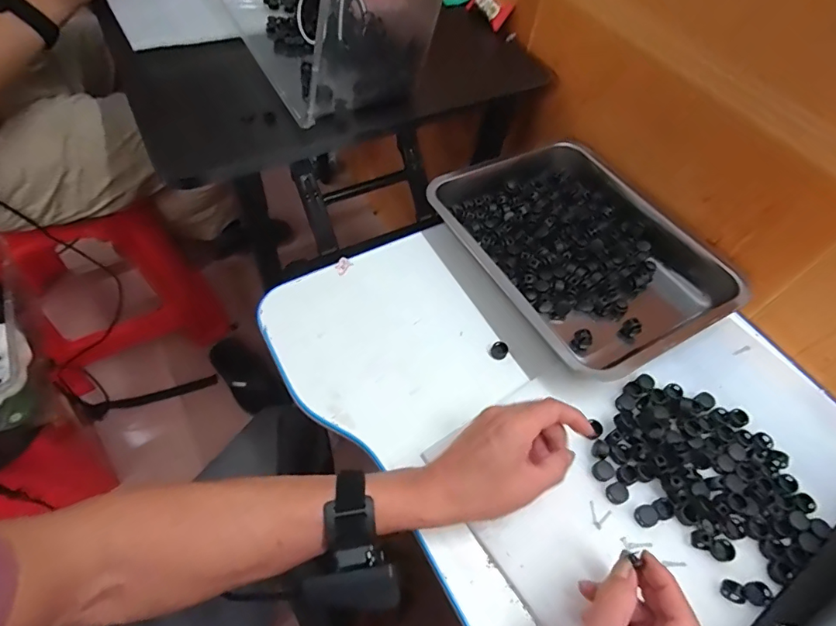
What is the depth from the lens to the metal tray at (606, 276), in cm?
55.1
